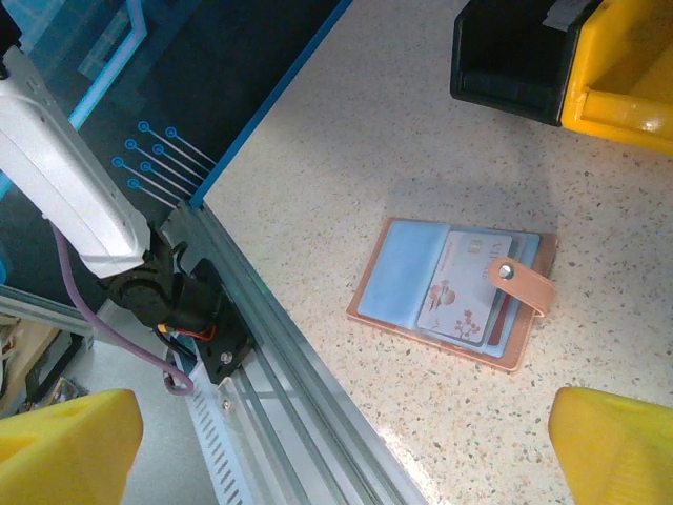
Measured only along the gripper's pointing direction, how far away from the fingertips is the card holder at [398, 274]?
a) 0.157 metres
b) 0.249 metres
b
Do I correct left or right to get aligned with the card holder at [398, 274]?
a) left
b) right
b
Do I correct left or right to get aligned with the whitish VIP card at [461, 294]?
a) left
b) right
b
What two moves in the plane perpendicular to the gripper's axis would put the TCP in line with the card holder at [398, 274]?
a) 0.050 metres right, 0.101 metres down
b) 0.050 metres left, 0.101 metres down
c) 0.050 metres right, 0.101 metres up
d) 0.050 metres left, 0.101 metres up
a
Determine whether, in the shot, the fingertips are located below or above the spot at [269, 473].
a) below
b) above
b
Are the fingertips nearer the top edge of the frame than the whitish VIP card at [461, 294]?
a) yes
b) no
b
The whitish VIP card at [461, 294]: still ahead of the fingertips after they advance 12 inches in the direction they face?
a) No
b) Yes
a
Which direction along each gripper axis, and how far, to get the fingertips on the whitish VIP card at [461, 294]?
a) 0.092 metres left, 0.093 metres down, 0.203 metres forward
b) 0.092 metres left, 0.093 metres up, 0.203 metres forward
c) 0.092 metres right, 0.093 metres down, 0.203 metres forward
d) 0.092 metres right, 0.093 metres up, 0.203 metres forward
c
